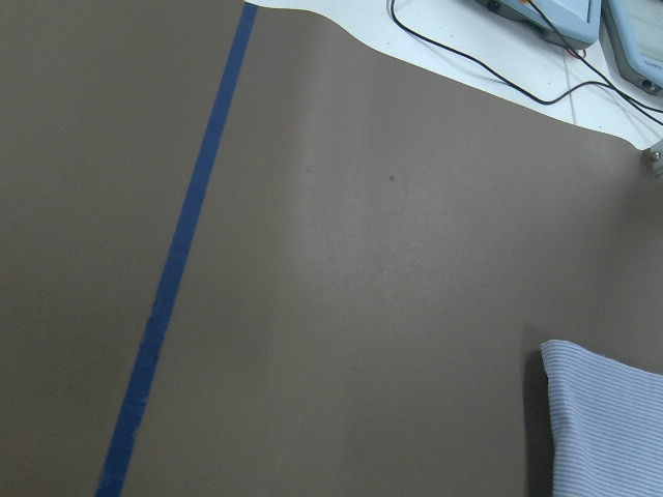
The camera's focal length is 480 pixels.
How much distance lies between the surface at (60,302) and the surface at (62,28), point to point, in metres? 0.178
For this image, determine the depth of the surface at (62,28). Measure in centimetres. 29.5
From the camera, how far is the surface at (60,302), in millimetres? 231
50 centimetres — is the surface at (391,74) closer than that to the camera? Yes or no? yes
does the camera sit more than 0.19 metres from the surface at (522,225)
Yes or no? yes
